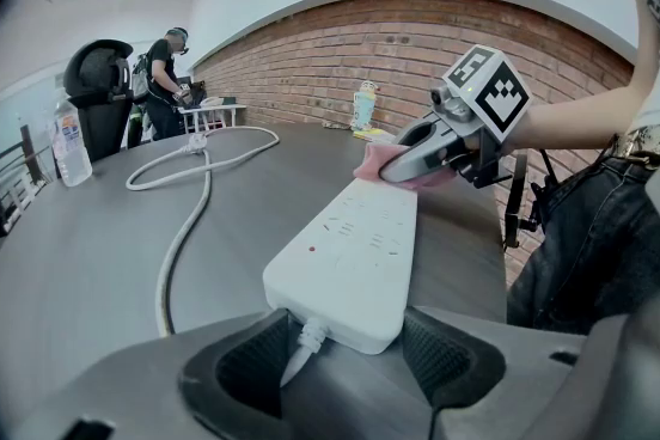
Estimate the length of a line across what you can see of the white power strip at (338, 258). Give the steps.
Physical size ≈ 8.6 cm
Endpoints: (287, 244), (410, 278)
Size in pixels = sqrt((410 - 287)^2 + (278 - 244)^2) = 128 px
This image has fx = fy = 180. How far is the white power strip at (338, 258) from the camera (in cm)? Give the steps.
Distance from the camera = focal length * physical size / size in pixels = 180 * 8.6 / 128 = 12.1 cm
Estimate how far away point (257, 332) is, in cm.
6.1
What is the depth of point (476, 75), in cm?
12.1
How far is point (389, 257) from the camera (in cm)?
12.6
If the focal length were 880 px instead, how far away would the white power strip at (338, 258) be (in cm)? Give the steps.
Distance from the camera = focal length * physical size / size in pixels = 880 * 8.6 / 128 = 59.1 cm
